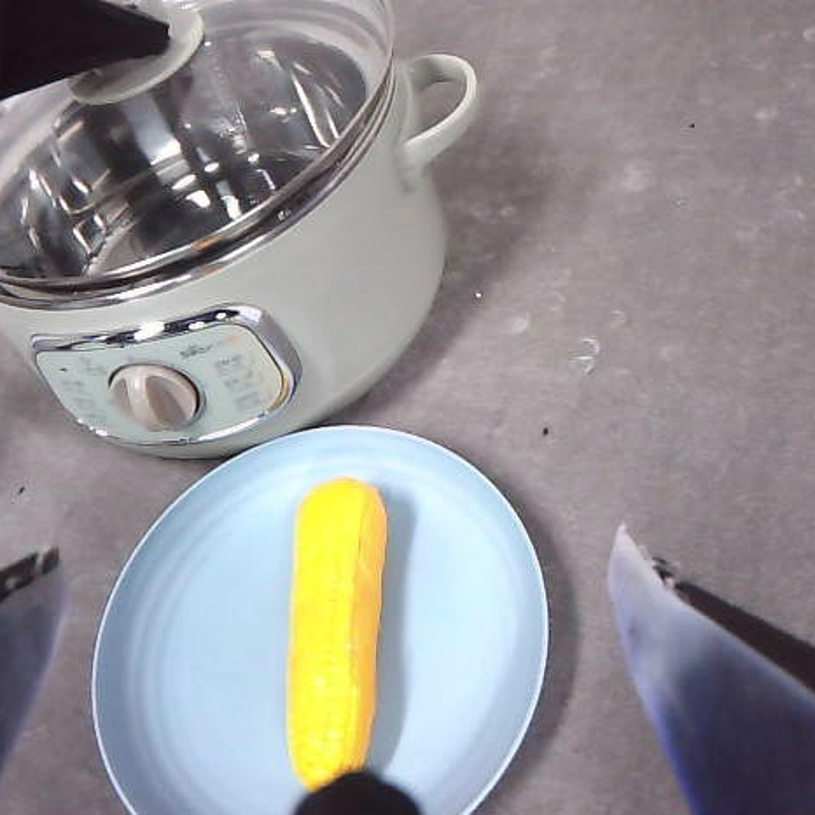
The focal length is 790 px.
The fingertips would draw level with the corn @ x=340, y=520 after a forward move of 7.4 in.
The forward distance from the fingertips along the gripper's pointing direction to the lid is 15.3 in.
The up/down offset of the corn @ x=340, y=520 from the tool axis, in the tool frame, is 3.7 in down.
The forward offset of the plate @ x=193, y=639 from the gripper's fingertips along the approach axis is 7.5 in.
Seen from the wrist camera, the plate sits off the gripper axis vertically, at 6.2 in down.
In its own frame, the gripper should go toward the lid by 5.5 in to the left and 1.4 in up.
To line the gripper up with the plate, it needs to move 2.8 in to the left.
